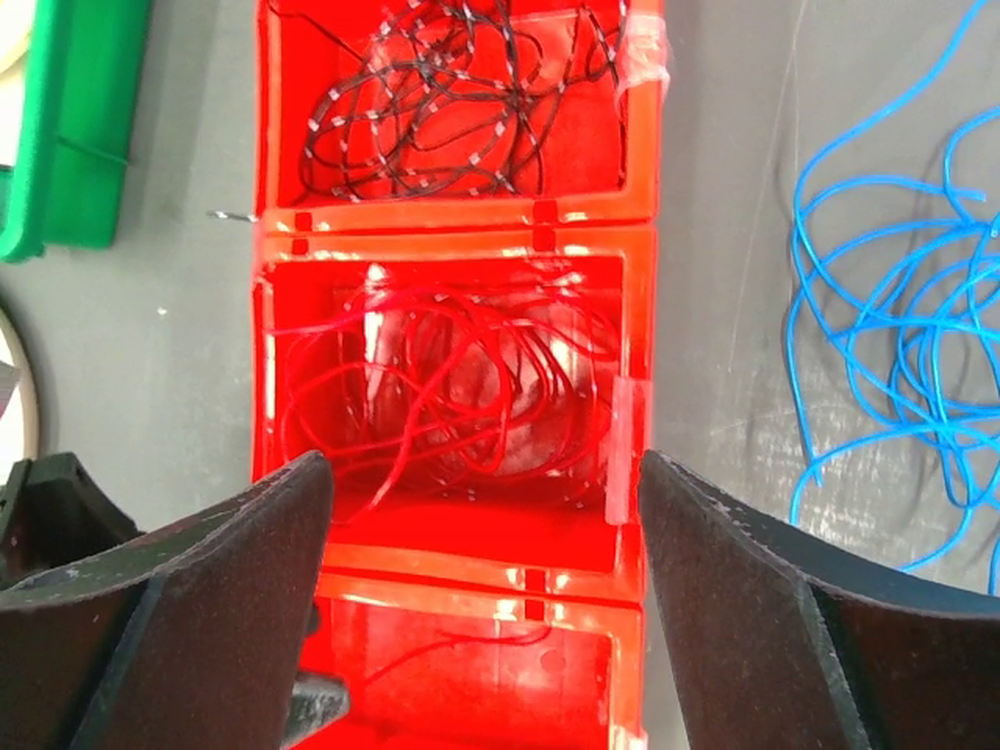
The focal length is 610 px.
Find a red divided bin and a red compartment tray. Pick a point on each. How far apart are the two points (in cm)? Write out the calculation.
Red divided bin: pixel (516, 500), depth ≈ 27.9 cm
Red compartment tray: pixel (547, 532), depth ≈ 23.5 cm
Gap in the image plane ≈ 1.1 cm
Depth gap = 27.9 − 23.5 = 4.4 cm
Straight-line distance = √(gap in the image plane² + depth gap²) = √(1.1² + 4.4²) = 4.5 cm
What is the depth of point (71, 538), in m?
0.207
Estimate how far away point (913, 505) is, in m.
0.241
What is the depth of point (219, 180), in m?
0.320
